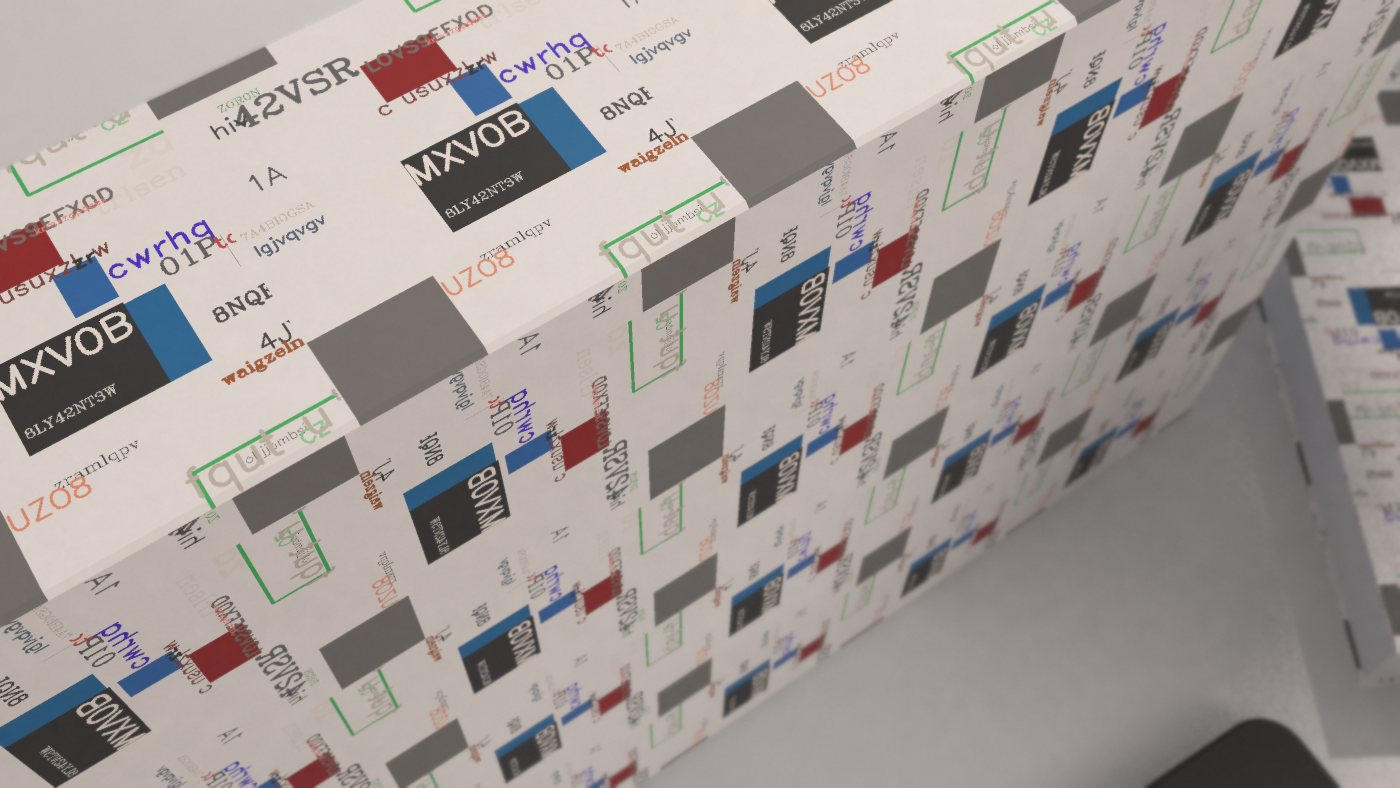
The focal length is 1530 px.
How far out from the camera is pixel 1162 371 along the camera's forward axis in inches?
14.35

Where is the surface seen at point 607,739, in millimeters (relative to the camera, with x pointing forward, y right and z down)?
(319, -19, 72)

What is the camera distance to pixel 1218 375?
16.56 inches

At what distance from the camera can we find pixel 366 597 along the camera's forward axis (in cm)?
20.4

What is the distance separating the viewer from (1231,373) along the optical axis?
421 millimetres

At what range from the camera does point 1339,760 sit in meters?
0.367

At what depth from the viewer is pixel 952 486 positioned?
1.086 ft

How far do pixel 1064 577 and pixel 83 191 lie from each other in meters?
0.274

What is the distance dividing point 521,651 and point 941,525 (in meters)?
0.130

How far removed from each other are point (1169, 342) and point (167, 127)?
23.5cm

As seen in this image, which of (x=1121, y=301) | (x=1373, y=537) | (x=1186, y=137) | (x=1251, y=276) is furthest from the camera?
(x=1373, y=537)

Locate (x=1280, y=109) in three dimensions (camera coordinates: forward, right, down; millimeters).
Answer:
(275, 104, -51)

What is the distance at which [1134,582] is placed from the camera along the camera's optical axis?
39.0cm

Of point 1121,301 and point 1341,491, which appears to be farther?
point 1341,491

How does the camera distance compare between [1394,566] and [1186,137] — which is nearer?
[1186,137]

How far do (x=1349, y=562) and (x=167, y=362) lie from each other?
1.013 ft

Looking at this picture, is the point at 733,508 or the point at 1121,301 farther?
the point at 1121,301

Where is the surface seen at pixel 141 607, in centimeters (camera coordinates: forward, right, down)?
(17.2, -6.3, 2.4)

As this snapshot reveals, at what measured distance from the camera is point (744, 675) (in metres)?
0.345

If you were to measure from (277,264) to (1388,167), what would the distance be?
1.144ft

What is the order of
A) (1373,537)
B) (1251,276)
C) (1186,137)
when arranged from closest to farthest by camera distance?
(1186,137) < (1251,276) < (1373,537)

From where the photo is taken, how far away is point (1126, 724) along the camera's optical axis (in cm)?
37.1
